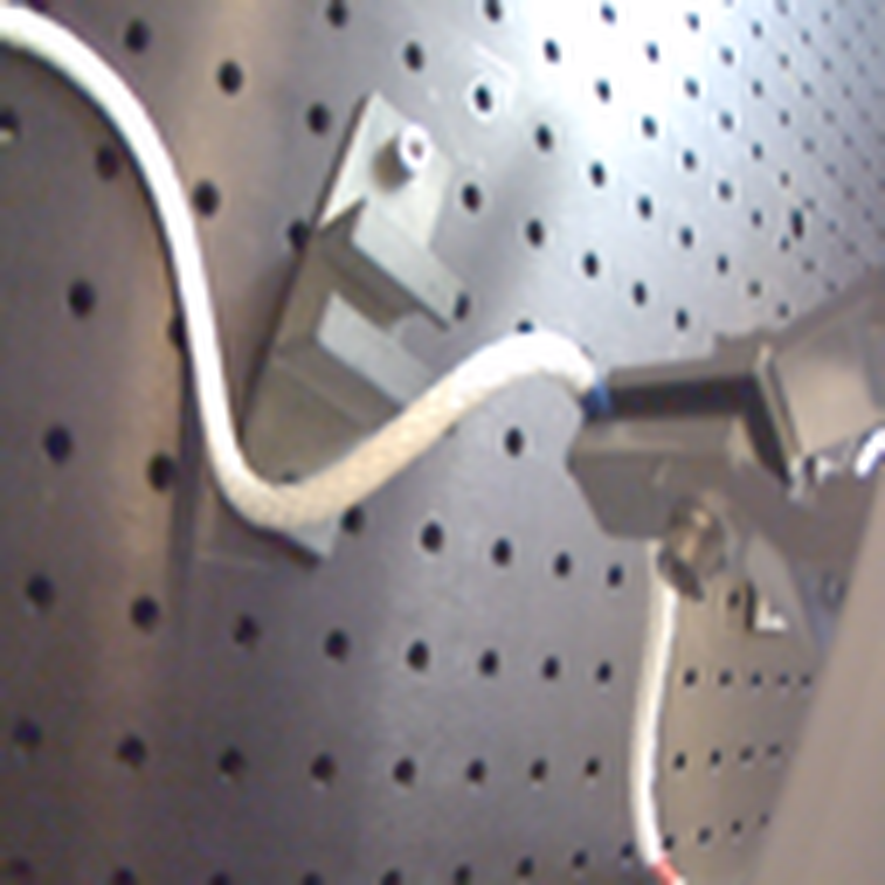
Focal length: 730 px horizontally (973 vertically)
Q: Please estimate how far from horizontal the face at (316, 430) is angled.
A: roughly 1 deg
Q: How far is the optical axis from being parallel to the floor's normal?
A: roughly 34 deg
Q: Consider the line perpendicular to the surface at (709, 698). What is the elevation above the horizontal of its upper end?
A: roughly 90 deg
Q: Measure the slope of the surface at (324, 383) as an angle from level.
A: roughly 88 deg
